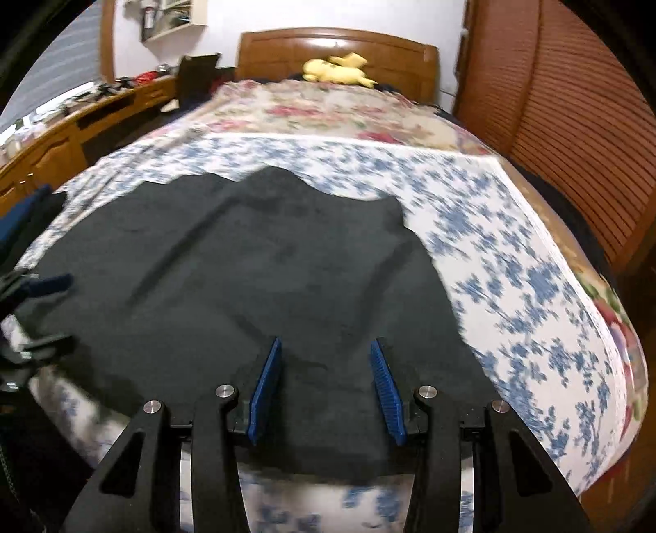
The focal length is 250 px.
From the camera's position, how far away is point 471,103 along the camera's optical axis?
109.9 cm

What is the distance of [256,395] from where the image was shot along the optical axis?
0.076m

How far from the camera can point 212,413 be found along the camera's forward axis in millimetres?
64

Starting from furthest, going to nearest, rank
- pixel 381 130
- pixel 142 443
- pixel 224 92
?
pixel 224 92, pixel 381 130, pixel 142 443

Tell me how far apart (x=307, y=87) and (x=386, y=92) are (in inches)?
20.86

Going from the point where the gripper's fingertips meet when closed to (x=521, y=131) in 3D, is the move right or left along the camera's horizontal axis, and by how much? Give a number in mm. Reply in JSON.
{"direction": "right", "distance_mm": 843}

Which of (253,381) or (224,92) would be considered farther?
(224,92)

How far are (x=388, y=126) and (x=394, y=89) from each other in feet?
3.314

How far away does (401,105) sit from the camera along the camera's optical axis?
1.190 meters

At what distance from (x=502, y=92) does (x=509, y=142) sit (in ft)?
1.008

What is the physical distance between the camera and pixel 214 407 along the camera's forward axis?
6.7cm

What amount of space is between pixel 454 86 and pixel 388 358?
2159mm

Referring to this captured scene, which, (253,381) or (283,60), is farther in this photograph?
(283,60)

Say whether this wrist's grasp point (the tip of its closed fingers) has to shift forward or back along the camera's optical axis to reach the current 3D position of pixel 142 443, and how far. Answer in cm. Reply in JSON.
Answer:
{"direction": "back", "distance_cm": 8.2}

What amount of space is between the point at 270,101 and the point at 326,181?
0.987m

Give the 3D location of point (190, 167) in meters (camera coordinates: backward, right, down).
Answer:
(-0.436, -0.282, -0.226)

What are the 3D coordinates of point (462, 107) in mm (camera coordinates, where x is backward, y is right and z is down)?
(-1219, 899, -1119)

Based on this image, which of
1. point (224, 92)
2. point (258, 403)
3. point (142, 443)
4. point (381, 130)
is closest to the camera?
point (142, 443)

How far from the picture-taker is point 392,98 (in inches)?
48.29

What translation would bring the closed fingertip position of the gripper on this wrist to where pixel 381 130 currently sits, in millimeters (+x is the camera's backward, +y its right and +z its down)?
(-576, 174, -506)

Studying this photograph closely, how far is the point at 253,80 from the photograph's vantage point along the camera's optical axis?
139.4 centimetres

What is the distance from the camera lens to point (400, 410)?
0.229 ft

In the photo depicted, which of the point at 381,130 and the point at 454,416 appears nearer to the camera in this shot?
the point at 454,416

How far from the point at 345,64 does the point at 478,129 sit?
100.7 cm

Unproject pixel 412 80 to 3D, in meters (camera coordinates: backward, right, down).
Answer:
(-1.329, 0.615, -1.397)

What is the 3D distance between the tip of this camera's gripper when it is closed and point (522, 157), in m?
1.162

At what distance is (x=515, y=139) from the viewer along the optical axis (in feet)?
2.501
